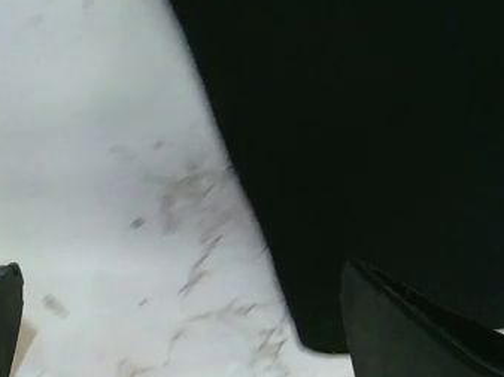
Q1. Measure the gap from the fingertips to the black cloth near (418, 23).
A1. The gap is 0.080 m.

